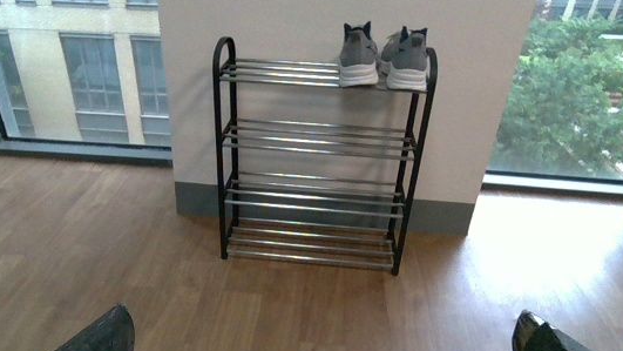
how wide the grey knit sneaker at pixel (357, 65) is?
About 76 mm.
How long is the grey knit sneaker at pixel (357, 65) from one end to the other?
About 118 mm.
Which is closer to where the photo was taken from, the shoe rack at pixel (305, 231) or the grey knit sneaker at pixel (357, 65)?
The grey knit sneaker.
